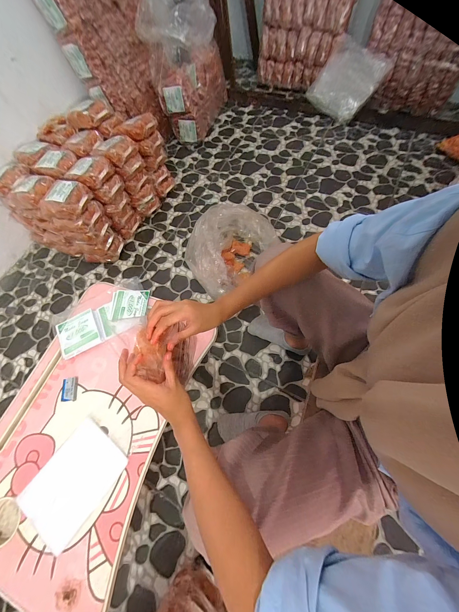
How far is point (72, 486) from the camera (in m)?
0.45
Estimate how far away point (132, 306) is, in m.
0.59
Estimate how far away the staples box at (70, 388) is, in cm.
52.3
